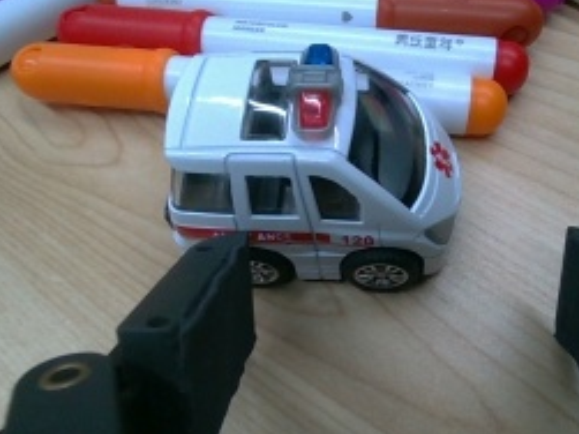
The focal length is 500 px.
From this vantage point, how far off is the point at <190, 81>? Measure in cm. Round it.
10 cm
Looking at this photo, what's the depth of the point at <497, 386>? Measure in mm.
97 mm
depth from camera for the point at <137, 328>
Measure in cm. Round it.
6 cm
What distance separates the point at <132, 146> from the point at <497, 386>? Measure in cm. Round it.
11 cm
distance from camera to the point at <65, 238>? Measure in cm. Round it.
13 cm
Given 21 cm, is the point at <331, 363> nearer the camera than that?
Yes
